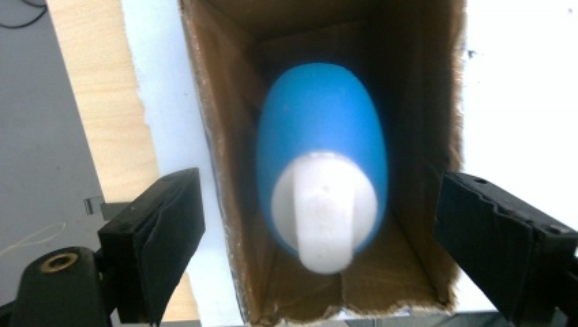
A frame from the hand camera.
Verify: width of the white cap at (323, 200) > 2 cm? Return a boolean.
true
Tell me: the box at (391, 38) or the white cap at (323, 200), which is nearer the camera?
The closer one is the white cap.
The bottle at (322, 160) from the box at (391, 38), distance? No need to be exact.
I get 12 cm.
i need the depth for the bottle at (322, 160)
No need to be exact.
Roughly 9 cm from the viewpoint.
